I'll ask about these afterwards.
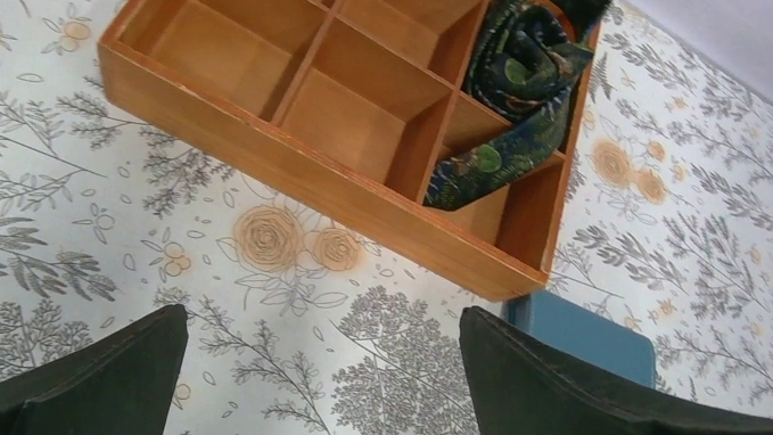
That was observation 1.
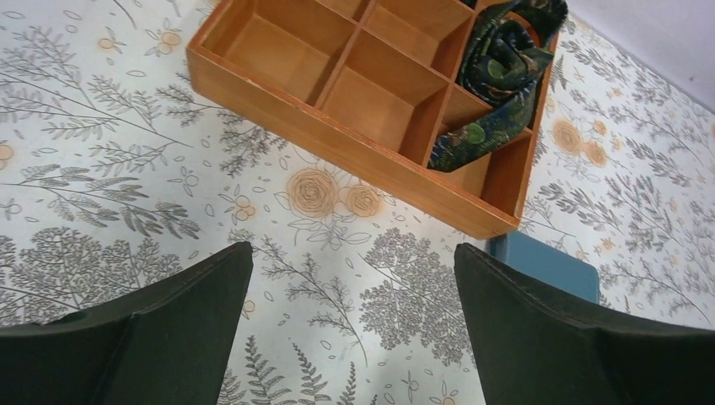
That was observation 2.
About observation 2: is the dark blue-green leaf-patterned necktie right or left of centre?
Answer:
right
